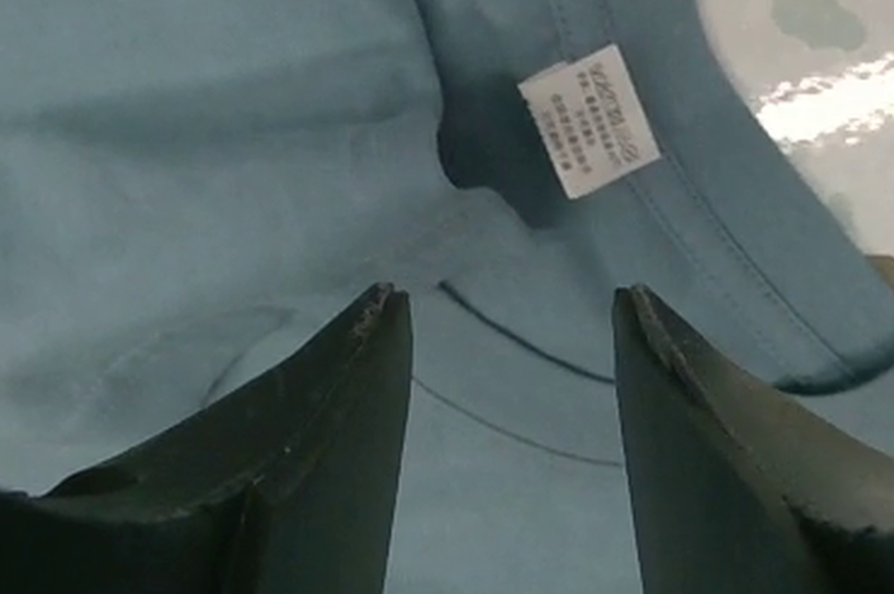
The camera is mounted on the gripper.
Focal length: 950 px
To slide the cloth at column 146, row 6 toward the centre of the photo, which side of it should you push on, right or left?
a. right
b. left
b.
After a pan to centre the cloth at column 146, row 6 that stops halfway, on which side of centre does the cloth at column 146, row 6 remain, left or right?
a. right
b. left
b.
